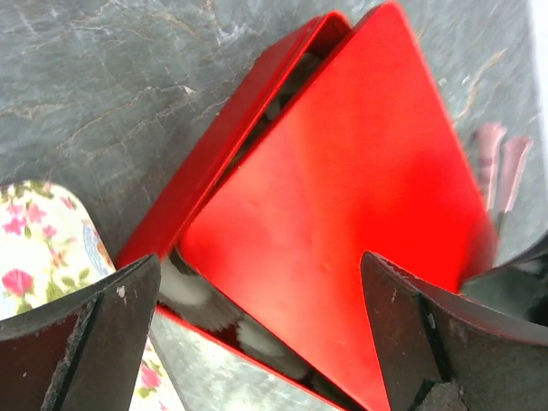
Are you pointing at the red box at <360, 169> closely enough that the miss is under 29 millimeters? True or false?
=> False
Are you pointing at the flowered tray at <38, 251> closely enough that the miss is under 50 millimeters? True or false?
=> False
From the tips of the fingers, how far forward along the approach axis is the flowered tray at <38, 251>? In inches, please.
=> About 1.0 inches, forward only.
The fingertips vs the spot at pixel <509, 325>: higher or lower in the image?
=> The fingertips are higher in the image.
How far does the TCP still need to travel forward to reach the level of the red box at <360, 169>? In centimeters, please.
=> Approximately 7.6 centimeters.
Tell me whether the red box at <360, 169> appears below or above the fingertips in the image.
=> The red box at <360, 169> appears above the fingertips in the image.
